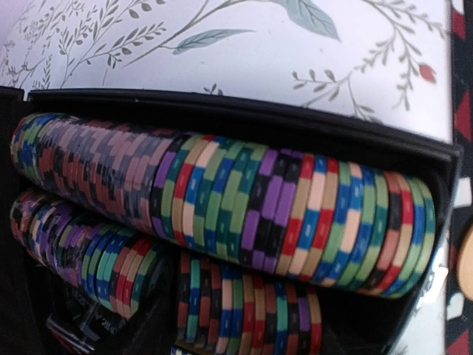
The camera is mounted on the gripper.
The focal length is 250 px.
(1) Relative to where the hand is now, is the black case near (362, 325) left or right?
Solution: right
